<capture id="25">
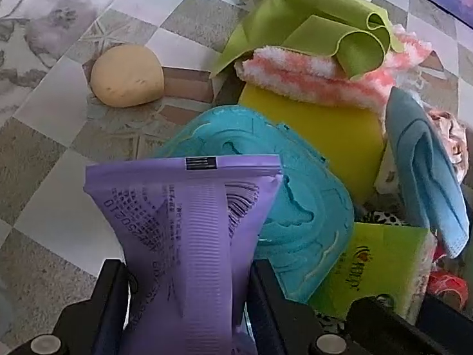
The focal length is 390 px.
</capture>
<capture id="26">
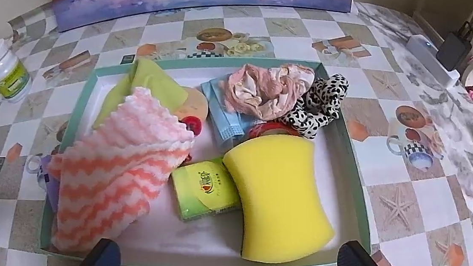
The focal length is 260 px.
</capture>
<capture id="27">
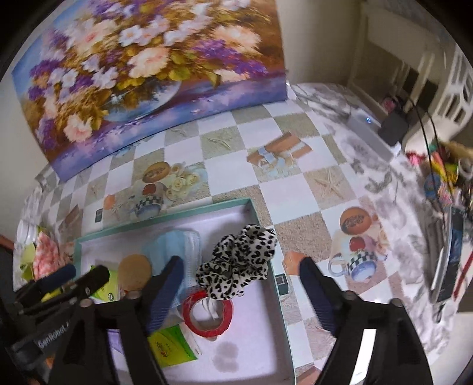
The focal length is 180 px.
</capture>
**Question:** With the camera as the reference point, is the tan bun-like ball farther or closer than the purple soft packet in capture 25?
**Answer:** farther

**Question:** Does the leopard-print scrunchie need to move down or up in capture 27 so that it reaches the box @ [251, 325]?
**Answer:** down

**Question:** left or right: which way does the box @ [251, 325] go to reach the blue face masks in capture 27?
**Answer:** left

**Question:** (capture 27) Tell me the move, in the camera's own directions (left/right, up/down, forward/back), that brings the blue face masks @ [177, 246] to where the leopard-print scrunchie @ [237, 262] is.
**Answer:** right 6.8 centimeters, down 1.2 centimeters, back 1.6 centimeters

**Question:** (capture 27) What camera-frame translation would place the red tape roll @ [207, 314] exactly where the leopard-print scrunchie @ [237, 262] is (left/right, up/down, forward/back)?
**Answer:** right 3.4 centimeters, up 6.6 centimeters, back 0.1 centimeters

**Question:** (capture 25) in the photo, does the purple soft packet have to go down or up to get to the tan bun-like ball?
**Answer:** up

